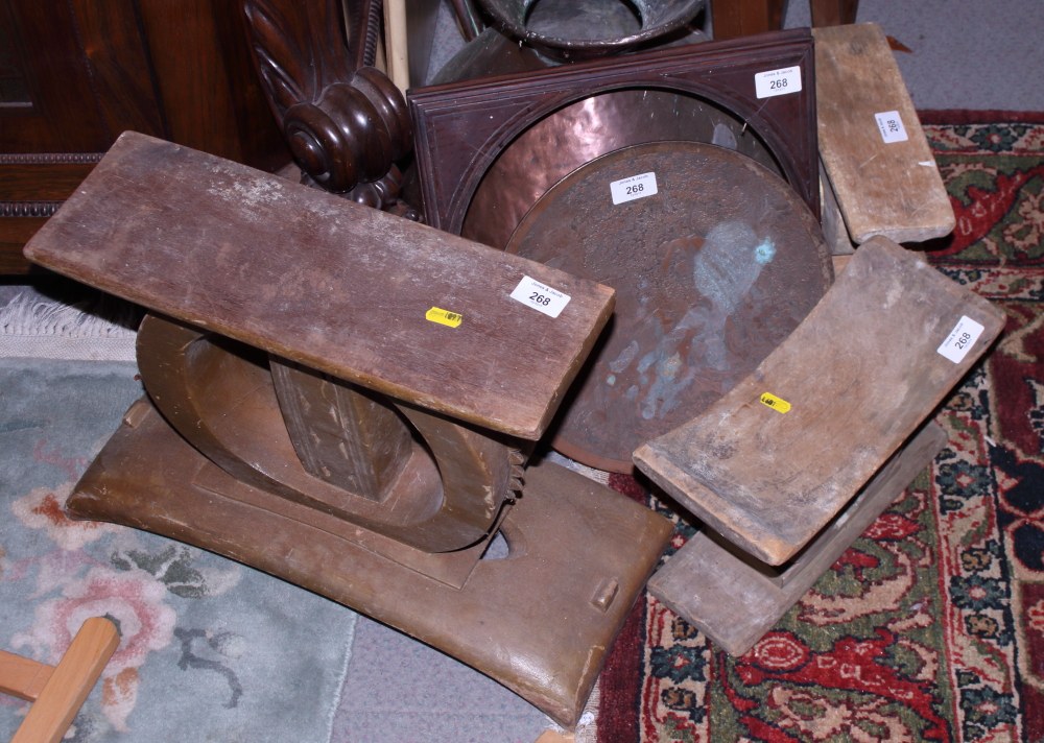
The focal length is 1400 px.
(1) Work out how far the dark wooden picture frame is from the camera's viewpoint. A rough figure will do. Write numbers in words.
Solution: one hundred thirty-six centimetres
(2) What depth would a depth sensor at the camera report for the wooden stool base at pixel [469, 622]? A rough figure will do. Write numbers in words.
Solution: one hundred twenty-nine centimetres
(3) Compared with pixel [844, 554], is the wooden stool at pixel [355, 409] closer to the camera? Write 1 for yes and 0 for no.
Solution: 1
(4) Give me the range from the camera to the wooden stool seat at pixel [326, 283]. A rough figure will do. Write numbers in words.
Solution: one hundred ten centimetres
(5) I'm checking: the hammered copper disc at pixel [673, 286] further than 180 centimetres from the camera? Write 1 for yes and 0 for no.
Solution: 0
(6) What depth would a depth sensor at the camera report for pixel [561, 605]? A rough figure will do. Write numbers in words.
Solution: one hundred thirty centimetres
(7) Where along the depth axis is pixel [504, 389], counting from the camera? A rough figure will do. Write numbers in words.
Solution: one hundred four centimetres
